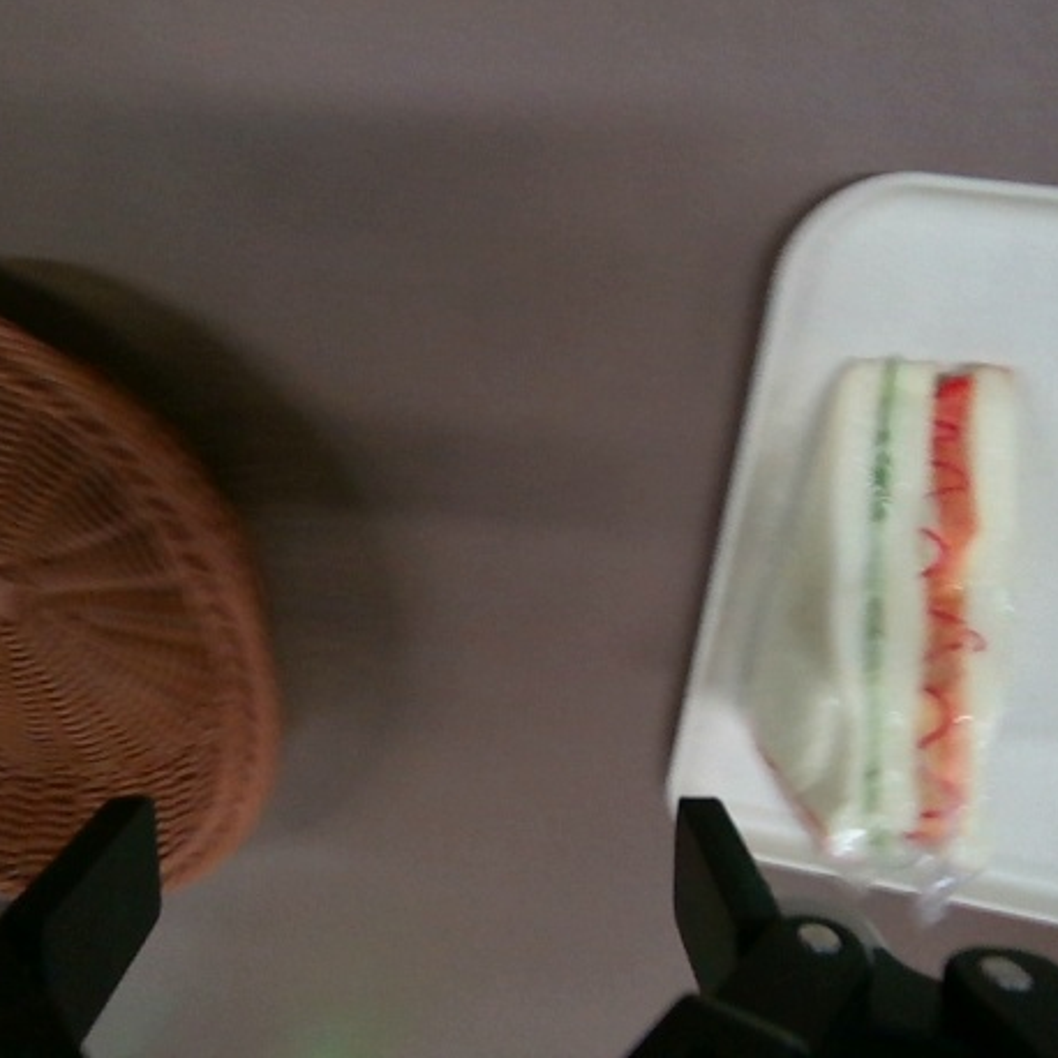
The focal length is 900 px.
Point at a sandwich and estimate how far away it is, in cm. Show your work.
Location: (906, 604)
Endpoints: (846, 869), (916, 364)
Span in pixels = √((916 - 846)² + (869 - 364)²) = 510 px
Physical span ≈ 15.6 cm
Distance = focal length × physical span / span in pixels = 900 × 15.6 / 510 = 27.5 cm
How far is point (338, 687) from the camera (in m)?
0.39
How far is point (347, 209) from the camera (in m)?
0.30
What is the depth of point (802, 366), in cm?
28.4
